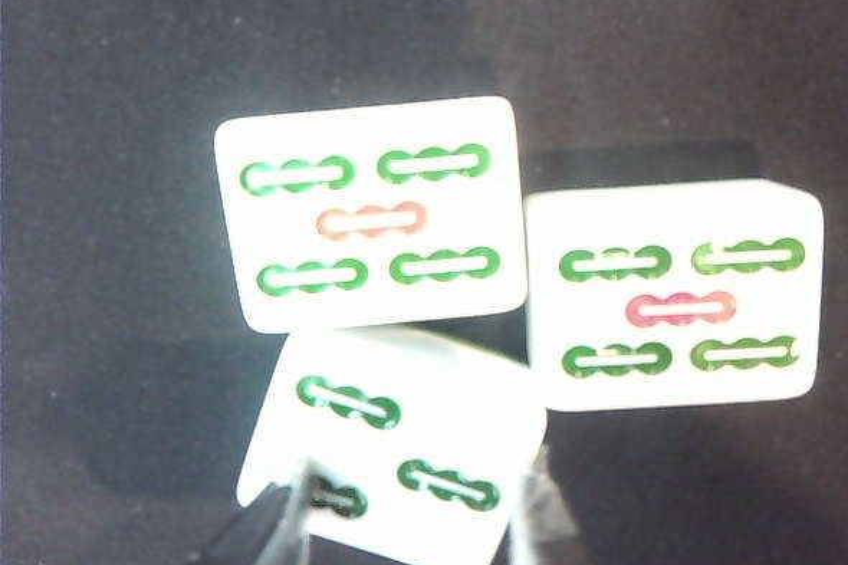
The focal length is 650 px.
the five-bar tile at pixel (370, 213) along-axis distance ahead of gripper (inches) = 0.9
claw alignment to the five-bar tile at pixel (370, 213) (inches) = left: 0.3, up: 1.3
